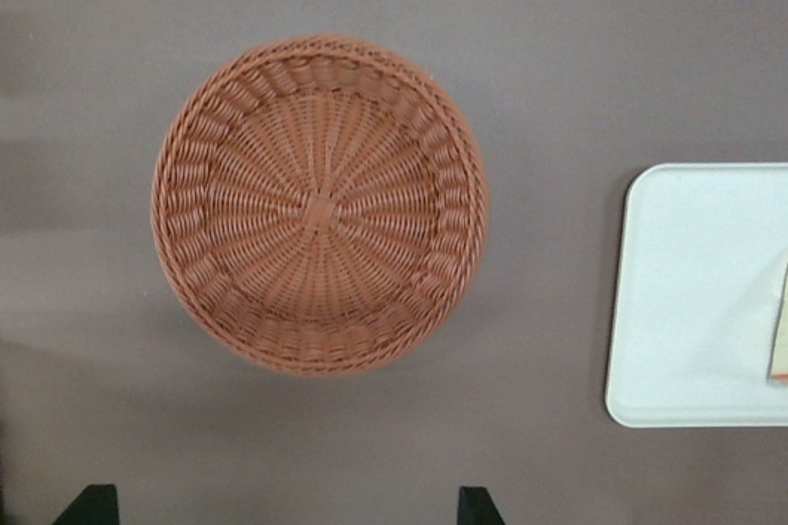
Query: How far does the camera sit from the reddish-brown wicker basket near (x=320, y=225), in inches?
Result: 21.4 inches
Query: With a tolerance of 1.7 inches, is the gripper pointed at the reddish-brown wicker basket near (x=320, y=225)? Reply YES or NO.
Result: NO
